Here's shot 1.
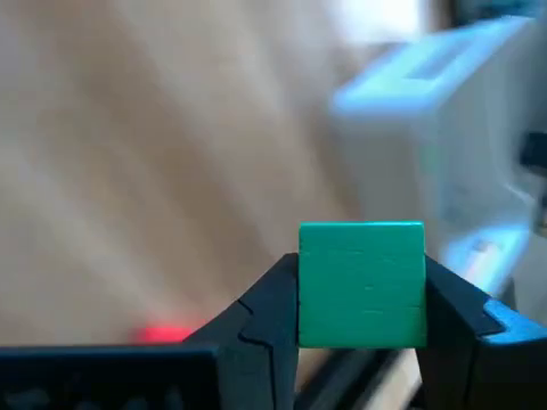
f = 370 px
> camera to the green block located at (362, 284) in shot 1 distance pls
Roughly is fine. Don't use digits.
nine centimetres
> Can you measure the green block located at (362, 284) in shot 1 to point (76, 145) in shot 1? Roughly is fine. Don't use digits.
fourteen centimetres
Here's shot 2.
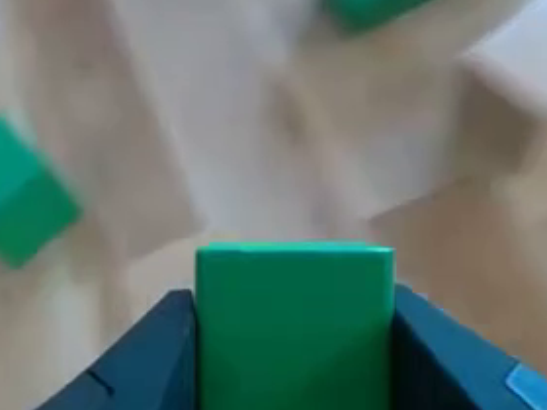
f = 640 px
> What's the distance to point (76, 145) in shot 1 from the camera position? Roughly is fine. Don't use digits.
seventeen centimetres
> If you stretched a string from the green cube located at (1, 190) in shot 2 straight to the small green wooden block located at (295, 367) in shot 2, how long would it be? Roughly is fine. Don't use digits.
twelve centimetres
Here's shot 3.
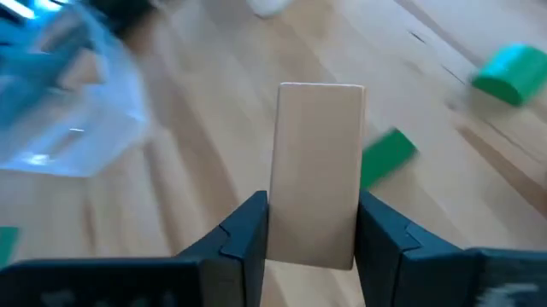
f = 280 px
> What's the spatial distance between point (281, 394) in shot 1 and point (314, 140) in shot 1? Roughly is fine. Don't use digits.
twenty centimetres
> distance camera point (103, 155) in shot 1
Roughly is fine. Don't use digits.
eighteen centimetres
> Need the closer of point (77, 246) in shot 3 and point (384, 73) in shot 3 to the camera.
point (384, 73) in shot 3
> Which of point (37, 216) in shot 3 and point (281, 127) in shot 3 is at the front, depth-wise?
point (281, 127) in shot 3
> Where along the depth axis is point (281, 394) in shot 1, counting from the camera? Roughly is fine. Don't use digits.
eight centimetres
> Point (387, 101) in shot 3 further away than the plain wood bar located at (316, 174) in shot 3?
yes
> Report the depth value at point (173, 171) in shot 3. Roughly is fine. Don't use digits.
thirty centimetres
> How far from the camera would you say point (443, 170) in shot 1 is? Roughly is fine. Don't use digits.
thirty-five centimetres
